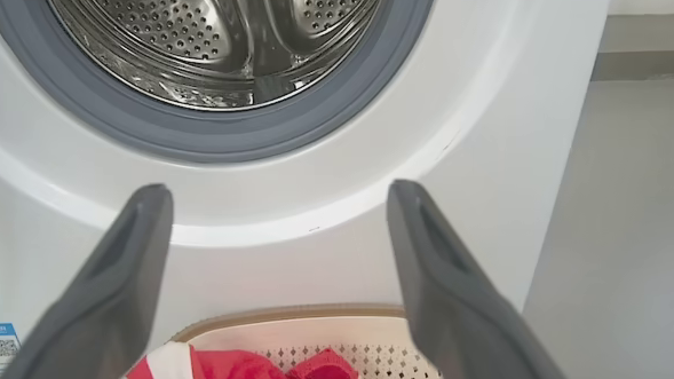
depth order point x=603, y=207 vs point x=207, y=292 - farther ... point x=603, y=207
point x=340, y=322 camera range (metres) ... 0.578
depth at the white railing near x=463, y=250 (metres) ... Can't see any white railing.
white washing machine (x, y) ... x=576, y=86
